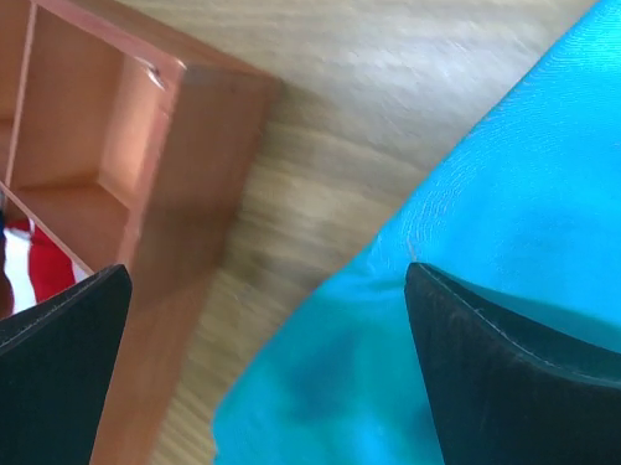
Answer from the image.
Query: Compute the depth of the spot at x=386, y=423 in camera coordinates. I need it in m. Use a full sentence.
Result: By my estimate, the spot at x=386, y=423 is 0.156 m from the camera.
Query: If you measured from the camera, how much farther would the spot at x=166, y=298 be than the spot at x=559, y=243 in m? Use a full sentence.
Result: The depth gap between the spot at x=559, y=243 and the farther spot at x=166, y=298 is 0.074 m.
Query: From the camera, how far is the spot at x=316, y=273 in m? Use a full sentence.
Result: The estimated depth of the spot at x=316, y=273 from the camera is 0.183 m.
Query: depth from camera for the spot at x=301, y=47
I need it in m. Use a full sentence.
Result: The picture puts the spot at x=301, y=47 at a depth of 0.173 m.
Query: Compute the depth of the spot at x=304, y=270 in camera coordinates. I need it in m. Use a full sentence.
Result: The range from the camera to the spot at x=304, y=270 is 0.186 m.
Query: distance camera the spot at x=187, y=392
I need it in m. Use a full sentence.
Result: Along the camera's viewing axis, the spot at x=187, y=392 is 0.233 m out.
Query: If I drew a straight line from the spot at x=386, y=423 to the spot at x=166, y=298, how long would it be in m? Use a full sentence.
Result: The actual distance between the spot at x=386, y=423 and the spot at x=166, y=298 is close to 0.096 m.
